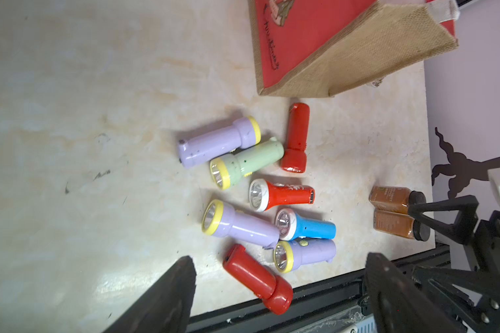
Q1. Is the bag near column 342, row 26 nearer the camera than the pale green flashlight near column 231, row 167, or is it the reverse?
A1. The bag

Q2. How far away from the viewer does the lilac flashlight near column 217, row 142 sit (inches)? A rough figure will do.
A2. ~13 inches

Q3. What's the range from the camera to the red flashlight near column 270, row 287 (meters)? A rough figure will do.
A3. ~0.34 meters

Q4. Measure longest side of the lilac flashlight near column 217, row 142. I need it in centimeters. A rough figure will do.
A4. ~12 centimeters

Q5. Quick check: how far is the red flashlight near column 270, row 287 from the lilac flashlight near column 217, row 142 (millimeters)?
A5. ~223 millimeters

